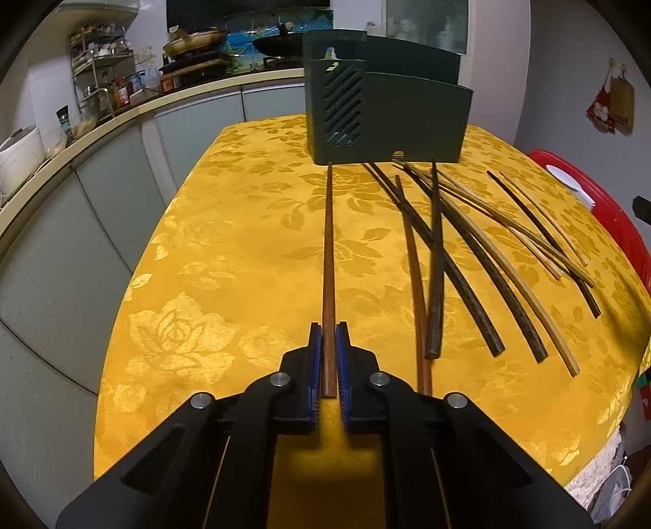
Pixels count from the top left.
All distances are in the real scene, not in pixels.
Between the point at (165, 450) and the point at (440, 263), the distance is 170 millimetres.
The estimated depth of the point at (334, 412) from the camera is 104 millimetres.
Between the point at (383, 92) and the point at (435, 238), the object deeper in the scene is the point at (383, 92).
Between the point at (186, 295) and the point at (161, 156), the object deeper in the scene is the point at (161, 156).
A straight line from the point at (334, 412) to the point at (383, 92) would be 289 millimetres long.
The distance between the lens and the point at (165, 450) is 44 millimetres.
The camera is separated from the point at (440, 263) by 154 millimetres.
